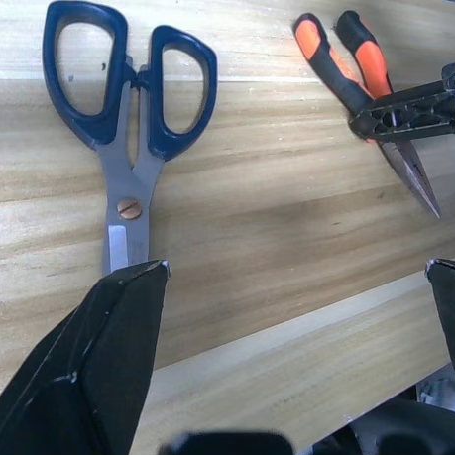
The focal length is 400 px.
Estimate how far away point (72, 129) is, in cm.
16.9
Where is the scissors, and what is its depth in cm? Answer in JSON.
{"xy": [130, 185], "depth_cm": 16.9}
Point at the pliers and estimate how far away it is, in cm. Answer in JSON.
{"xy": [357, 94], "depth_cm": 24.3}
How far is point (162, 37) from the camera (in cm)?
19.8
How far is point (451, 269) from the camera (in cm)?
9.6
